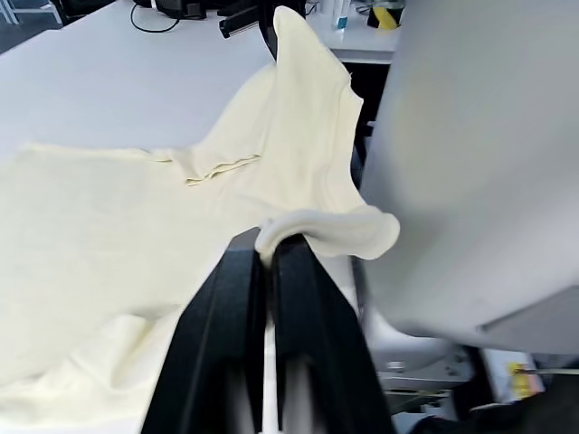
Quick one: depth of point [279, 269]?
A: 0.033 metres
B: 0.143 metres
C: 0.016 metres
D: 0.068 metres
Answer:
D
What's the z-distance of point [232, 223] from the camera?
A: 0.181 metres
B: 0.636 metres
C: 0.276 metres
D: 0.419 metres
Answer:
C
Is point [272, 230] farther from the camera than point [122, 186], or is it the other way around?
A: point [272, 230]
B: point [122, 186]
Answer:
B
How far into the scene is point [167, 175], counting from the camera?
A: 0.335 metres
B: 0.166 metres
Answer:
A
